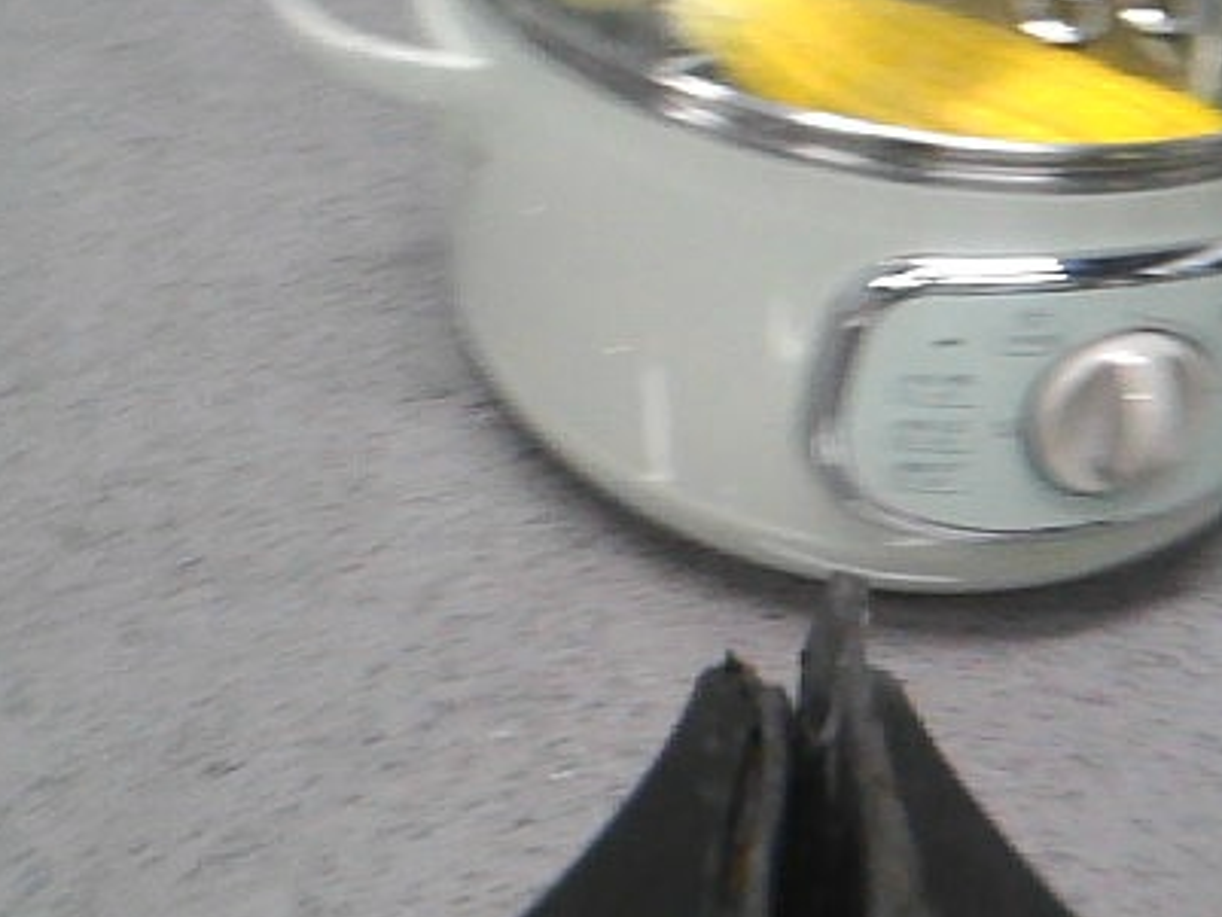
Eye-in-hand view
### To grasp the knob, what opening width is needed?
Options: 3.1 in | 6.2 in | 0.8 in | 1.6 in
1.6 in

